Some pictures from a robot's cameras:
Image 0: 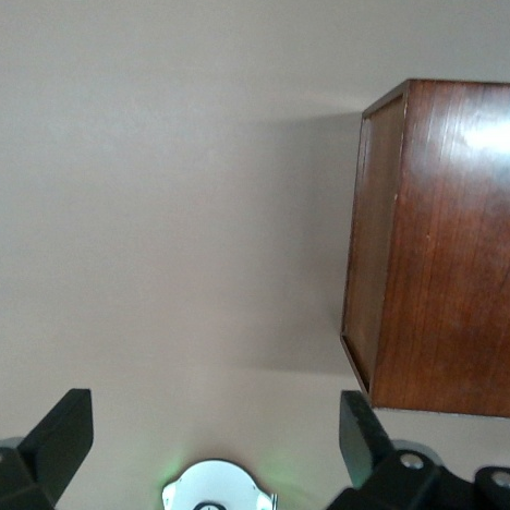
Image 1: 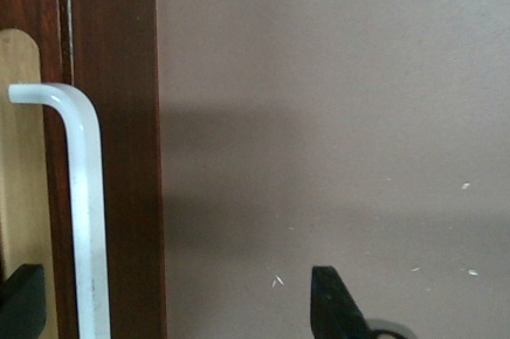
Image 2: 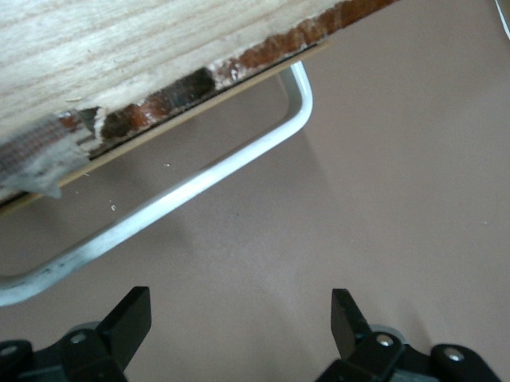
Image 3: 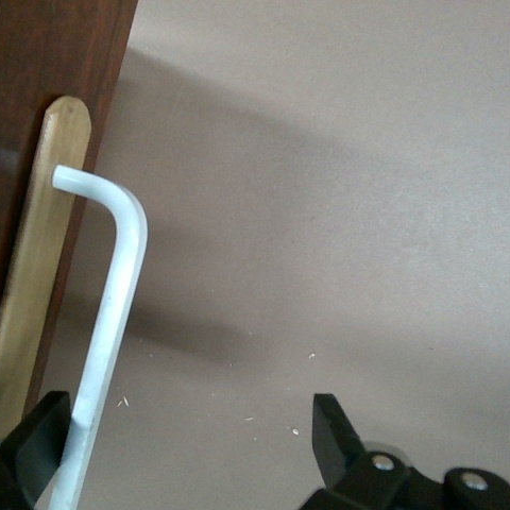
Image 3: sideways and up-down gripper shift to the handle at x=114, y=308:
Left by 0.022 meters, then up by 0.050 meters.
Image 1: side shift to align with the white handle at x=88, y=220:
Left by 0.031 meters.
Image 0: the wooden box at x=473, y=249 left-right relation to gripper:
Right.
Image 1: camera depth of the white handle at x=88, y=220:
0.160 meters.
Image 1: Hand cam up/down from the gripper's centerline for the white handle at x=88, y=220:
Up.
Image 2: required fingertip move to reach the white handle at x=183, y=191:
Left by 0.022 meters, then up by 0.066 meters, then back by 0.024 meters.
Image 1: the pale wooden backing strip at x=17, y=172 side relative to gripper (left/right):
Left.
